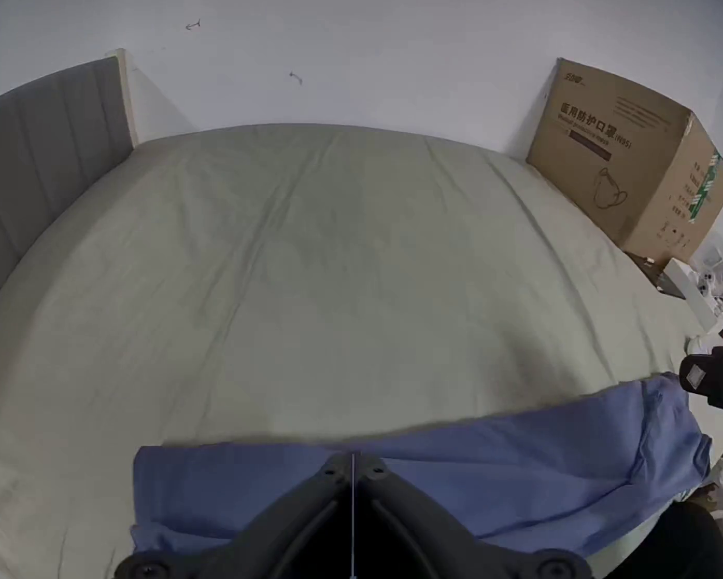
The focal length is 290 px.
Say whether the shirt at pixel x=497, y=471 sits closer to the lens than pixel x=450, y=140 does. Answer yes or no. Yes.
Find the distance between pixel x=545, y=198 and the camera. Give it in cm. 72.7cm.
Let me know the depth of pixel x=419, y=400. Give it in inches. 9.6in.
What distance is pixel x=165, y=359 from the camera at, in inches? 9.3in.
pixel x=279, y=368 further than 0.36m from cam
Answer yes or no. No.
